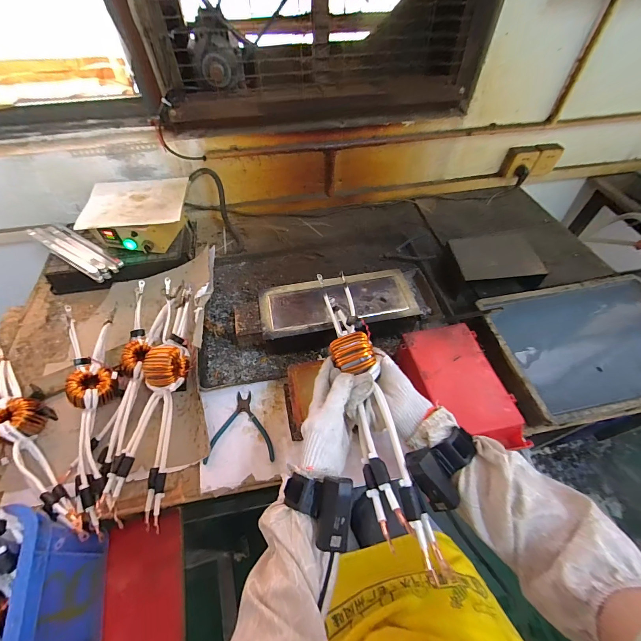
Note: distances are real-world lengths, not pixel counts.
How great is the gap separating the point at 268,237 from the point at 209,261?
283 millimetres

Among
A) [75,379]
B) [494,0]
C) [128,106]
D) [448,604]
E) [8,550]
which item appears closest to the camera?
[8,550]

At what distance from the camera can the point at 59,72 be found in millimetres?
772

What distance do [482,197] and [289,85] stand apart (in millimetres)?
769

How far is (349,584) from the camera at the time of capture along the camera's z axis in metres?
0.484

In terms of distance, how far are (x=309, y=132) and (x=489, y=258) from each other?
61.9 cm

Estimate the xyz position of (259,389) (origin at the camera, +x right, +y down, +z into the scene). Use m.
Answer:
(-0.129, 0.147, 0.671)

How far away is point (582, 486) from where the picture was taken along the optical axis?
139.2cm

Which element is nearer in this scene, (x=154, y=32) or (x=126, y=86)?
(x=154, y=32)

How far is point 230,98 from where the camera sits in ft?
2.681

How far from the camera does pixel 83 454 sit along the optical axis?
56.6 centimetres

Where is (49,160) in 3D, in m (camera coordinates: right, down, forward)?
(-0.751, -0.442, 0.874)

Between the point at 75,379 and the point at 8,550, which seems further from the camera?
the point at 75,379

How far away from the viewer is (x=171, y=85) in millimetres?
762

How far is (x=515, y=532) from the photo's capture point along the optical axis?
0.326 metres

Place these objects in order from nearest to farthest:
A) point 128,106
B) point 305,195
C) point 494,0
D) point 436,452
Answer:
point 436,452, point 494,0, point 128,106, point 305,195

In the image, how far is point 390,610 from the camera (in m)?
0.484

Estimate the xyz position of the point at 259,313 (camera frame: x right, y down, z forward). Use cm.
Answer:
(-13.4, -1.6, 69.4)

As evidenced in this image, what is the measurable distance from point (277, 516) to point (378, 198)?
102.5 centimetres

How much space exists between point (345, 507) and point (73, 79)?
1.125m

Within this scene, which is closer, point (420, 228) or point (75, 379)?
point (75, 379)

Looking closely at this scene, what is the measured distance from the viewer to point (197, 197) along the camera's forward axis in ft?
3.378

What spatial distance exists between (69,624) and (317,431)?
1.566 ft
